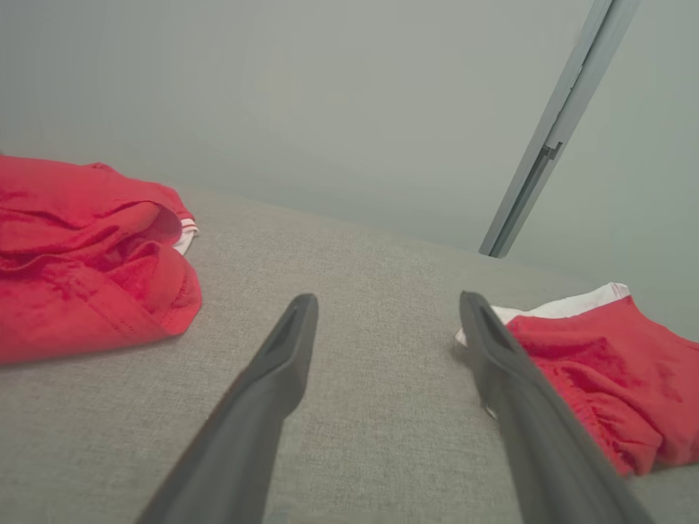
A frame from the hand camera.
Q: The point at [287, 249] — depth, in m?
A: ~0.343 m
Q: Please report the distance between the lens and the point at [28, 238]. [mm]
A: ~228 mm
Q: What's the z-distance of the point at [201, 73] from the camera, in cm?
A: ~60.2 cm
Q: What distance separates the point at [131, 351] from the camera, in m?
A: ~0.214 m
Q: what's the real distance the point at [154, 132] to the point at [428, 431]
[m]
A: ~0.665 m
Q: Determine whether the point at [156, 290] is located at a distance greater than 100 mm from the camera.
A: yes
